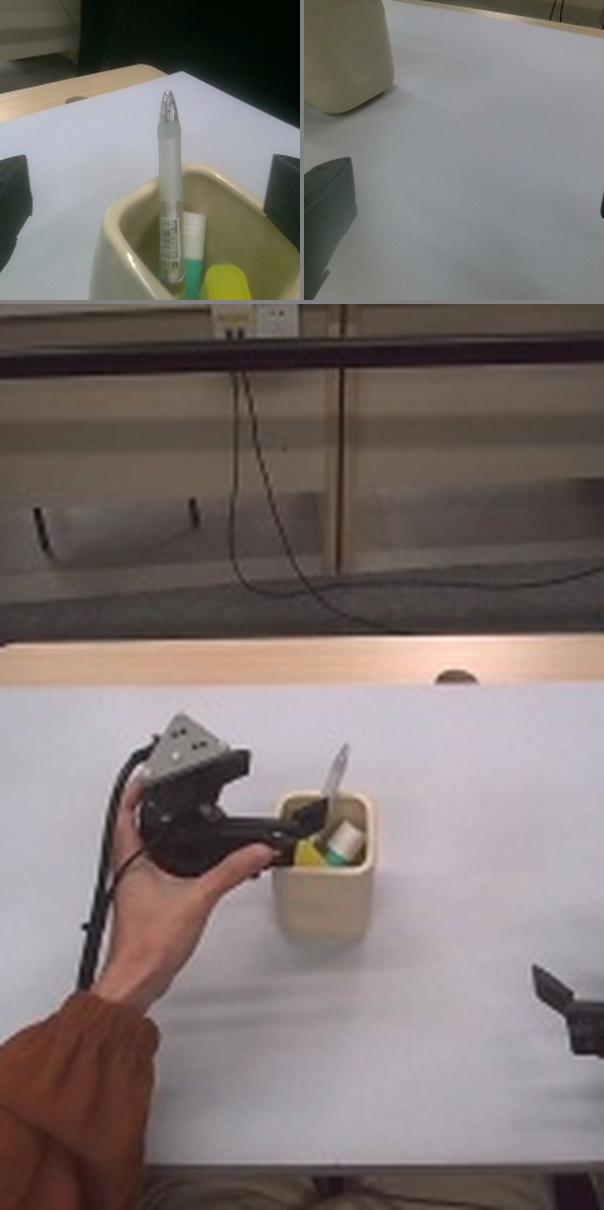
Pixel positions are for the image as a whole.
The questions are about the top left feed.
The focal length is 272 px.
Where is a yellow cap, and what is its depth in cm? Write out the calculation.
Location: (224, 281)
Opposite edges: (203, 281), (248, 281)
Apparent size = 248 - 203 = 45 px
True size ≈ 1.6 cm
Depth = focal length × true size / apparent size = 272 × 1.6 / 45 = 9.7 cm
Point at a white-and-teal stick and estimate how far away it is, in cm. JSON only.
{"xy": [194, 249], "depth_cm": 15.0}
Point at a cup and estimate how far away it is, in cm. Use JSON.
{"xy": [231, 206], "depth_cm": 15.0}
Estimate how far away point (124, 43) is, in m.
1.350
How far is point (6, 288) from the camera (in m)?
0.189
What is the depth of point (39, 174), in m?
0.278
